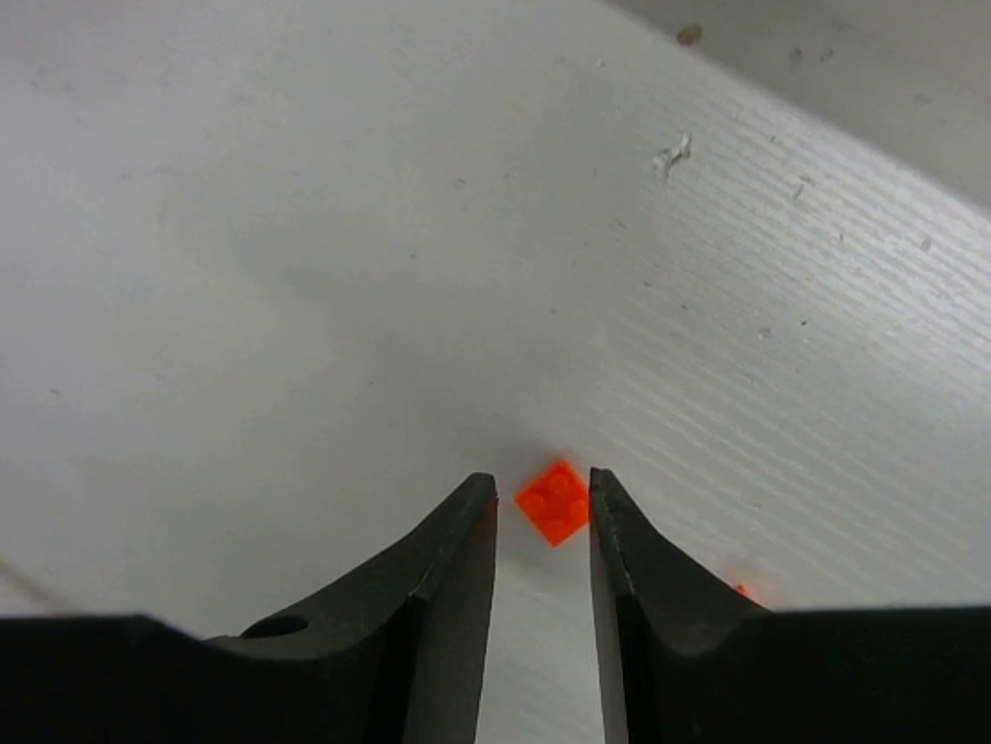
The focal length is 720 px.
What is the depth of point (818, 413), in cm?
17.0
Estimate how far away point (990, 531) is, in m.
0.170
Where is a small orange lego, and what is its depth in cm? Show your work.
Pixel: (552, 498)
Endpoints: (538, 478), (579, 527)
Span in pixels = √((579 − 538)² + (527 − 478)²) = 64 px
True span ≈ 1.6 cm
Depth = focal length × true span ÷ span in pixels = 720 × 1.6 ÷ 64 = 18.0 cm
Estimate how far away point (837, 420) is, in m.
0.170
